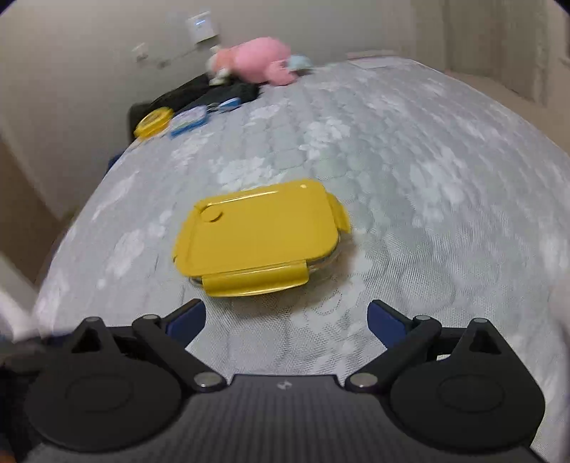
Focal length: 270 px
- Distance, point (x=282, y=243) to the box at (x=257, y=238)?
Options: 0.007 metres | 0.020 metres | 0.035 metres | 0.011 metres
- 0.035 metres
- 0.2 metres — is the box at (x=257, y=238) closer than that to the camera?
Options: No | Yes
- No
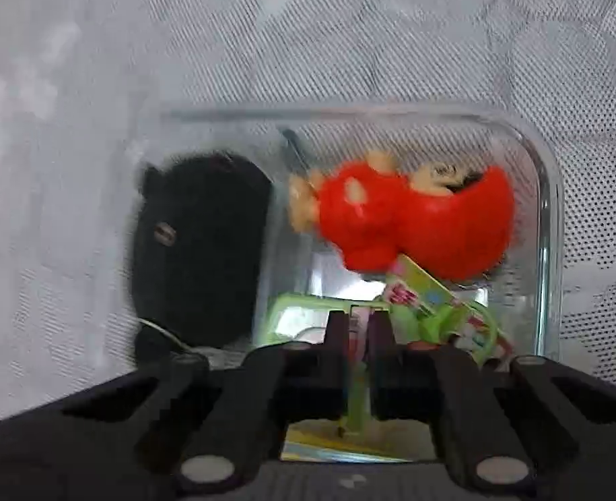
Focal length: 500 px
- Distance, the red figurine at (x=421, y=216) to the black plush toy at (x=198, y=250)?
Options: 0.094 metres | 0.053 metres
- 0.094 metres
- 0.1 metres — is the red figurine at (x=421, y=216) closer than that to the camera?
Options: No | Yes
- No
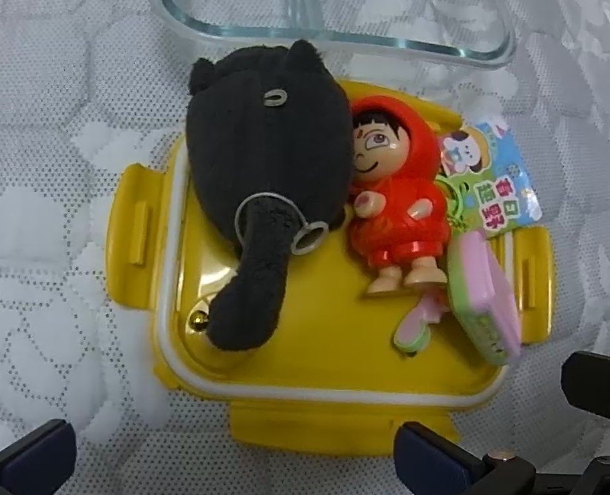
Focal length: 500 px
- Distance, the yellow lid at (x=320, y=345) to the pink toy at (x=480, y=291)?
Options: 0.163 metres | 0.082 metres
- 0.082 metres
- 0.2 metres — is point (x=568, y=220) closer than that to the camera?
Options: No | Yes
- No
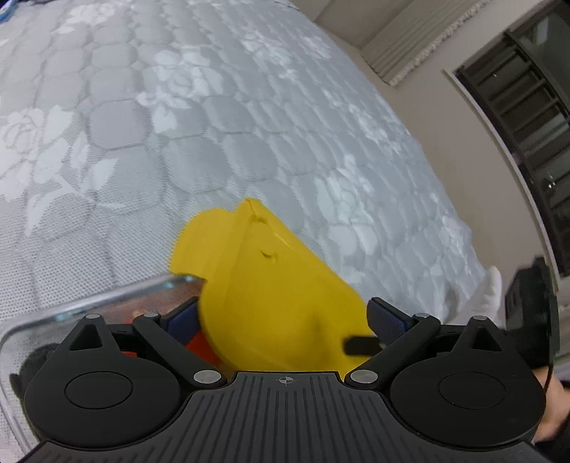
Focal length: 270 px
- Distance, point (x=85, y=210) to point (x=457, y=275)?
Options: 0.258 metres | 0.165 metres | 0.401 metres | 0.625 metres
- 0.625 metres
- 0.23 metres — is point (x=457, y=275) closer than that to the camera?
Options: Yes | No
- No
